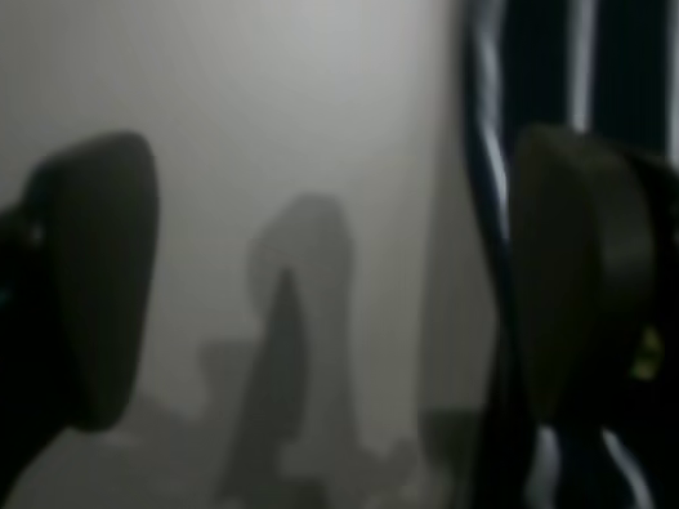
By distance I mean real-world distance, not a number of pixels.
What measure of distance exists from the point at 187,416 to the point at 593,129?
0.14m

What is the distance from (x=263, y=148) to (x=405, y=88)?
44mm

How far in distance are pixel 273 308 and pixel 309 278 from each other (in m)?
0.01

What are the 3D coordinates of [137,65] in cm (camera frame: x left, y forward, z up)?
(6.0, 20.5, 5.6)

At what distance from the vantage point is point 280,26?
0.20 metres

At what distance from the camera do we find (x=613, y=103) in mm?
189

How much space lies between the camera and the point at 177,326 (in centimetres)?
20.9

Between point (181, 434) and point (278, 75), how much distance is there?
11.0 cm

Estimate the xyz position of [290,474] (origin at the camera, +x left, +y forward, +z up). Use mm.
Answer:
(14, 208, -64)

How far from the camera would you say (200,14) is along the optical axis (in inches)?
7.92

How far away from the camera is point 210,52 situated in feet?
0.66

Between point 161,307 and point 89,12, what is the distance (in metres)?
0.09

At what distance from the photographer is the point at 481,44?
19.2 centimetres

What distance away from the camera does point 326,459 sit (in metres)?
0.21

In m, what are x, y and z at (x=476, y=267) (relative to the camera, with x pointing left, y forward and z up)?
(-0.038, 0.197, -0.003)

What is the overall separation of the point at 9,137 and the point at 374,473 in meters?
0.15

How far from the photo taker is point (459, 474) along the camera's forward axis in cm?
20.2

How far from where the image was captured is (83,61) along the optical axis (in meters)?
0.21
